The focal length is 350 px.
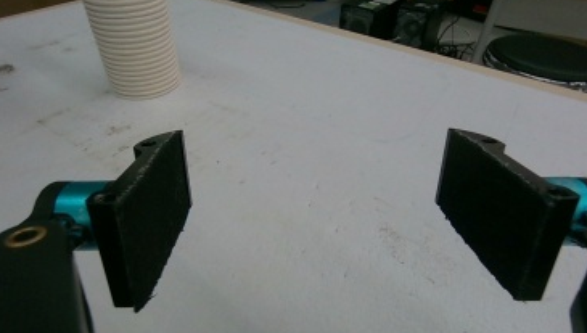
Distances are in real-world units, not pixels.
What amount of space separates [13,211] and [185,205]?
7.79 inches

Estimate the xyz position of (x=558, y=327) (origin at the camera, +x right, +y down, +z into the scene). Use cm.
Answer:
(13.9, 8.4, 18.4)

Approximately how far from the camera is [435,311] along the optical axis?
188 millimetres

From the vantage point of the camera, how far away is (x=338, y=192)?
25.5 cm

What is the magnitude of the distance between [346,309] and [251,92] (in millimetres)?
247

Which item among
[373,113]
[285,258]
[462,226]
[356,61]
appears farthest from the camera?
[356,61]

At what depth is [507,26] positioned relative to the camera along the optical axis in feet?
5.129

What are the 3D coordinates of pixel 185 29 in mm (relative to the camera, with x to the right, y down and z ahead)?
(-155, -196, 499)

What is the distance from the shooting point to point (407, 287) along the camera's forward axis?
0.199m

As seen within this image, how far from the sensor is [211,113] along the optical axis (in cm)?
33.3

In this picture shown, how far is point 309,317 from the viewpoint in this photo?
0.183m

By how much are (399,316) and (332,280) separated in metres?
0.040

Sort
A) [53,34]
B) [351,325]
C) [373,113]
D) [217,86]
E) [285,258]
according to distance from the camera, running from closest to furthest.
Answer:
[351,325]
[285,258]
[373,113]
[217,86]
[53,34]

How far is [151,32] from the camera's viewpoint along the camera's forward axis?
0.321 meters

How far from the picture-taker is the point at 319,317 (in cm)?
18.4

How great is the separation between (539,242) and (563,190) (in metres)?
0.012

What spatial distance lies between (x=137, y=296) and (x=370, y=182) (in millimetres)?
210

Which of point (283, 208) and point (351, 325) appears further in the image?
point (283, 208)

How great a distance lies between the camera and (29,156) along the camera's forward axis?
0.904ft

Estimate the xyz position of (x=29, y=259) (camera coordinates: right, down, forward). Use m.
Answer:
(-0.045, 0.016, 0.058)

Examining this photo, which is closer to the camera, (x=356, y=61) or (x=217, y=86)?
(x=217, y=86)

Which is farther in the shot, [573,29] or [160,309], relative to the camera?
[573,29]

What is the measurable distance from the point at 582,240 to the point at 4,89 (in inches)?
18.61
